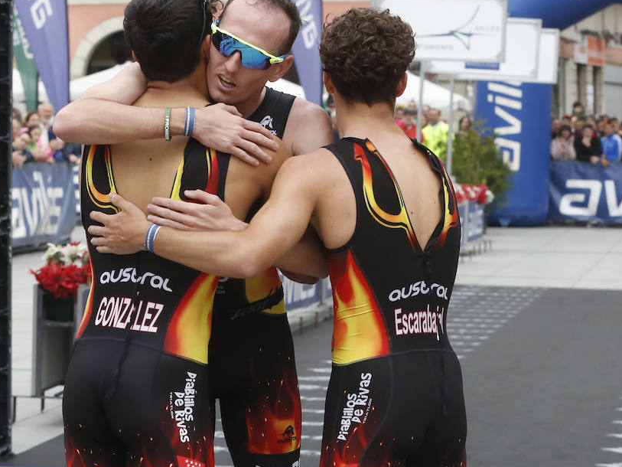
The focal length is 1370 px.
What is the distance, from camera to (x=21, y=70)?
53.5ft

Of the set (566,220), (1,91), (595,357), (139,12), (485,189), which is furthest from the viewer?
(566,220)

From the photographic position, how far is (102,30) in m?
31.6

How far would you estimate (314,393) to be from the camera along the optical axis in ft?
29.5

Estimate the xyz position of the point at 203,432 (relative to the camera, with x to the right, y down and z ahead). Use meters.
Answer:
(-0.26, 0.48, 3.33)

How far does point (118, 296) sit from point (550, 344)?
831 centimetres

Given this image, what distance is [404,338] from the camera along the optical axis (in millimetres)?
3314

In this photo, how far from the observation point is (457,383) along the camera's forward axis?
342cm

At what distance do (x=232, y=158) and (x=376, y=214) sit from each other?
14.6 inches

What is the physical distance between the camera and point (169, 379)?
328cm

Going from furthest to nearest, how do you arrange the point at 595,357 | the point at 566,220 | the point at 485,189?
the point at 566,220
the point at 485,189
the point at 595,357

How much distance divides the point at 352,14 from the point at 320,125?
365 millimetres

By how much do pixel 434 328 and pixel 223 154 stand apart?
0.67m

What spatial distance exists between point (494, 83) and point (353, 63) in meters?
19.6

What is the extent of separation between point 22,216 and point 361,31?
14902mm

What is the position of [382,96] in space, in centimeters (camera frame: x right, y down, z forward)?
(18, -33, 335)

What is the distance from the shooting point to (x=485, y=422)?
797 cm

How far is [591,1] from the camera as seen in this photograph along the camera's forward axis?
1995 centimetres

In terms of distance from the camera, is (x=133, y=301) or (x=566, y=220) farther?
(x=566, y=220)

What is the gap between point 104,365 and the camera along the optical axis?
330cm

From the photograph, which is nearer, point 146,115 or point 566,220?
point 146,115

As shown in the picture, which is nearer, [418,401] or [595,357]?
[418,401]

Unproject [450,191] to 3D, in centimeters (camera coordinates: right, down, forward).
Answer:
(35, -10, 343)
